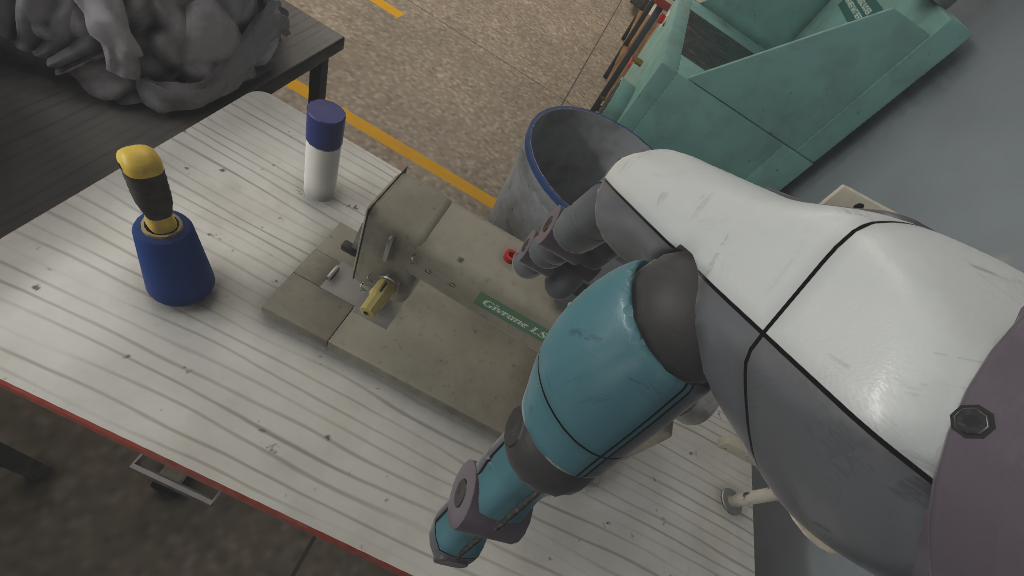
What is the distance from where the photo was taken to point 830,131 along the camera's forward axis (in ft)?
4.420

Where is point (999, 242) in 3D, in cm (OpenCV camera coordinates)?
(94.6, -8.8, 85.0)

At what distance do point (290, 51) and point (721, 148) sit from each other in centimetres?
131.1

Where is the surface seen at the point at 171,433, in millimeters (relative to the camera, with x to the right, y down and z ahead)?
(-370, 158, 476)

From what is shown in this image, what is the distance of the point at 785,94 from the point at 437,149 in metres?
1.370

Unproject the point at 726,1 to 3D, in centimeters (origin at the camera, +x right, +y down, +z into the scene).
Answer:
(91.4, -122.0, 186.7)

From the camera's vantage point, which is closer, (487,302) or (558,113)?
(487,302)

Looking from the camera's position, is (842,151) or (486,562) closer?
(486,562)

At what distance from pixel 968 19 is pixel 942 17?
22.7cm

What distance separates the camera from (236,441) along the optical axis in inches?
19.52

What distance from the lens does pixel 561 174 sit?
134.6 centimetres

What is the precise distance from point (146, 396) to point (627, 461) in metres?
0.636

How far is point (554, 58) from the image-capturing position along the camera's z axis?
2986mm

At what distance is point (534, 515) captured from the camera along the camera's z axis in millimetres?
585

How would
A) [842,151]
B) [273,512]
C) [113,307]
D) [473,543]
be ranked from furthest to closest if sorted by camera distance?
[842,151], [113,307], [273,512], [473,543]

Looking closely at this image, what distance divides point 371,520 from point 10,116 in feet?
2.662

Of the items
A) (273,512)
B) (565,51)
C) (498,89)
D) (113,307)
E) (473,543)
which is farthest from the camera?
(565,51)

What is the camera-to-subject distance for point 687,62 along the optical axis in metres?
1.453

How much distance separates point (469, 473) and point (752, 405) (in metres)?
0.106

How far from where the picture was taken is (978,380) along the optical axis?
0.052 meters

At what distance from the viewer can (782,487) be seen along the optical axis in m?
0.073

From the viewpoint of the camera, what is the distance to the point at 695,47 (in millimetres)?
1569

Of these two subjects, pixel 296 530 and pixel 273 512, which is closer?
pixel 273 512
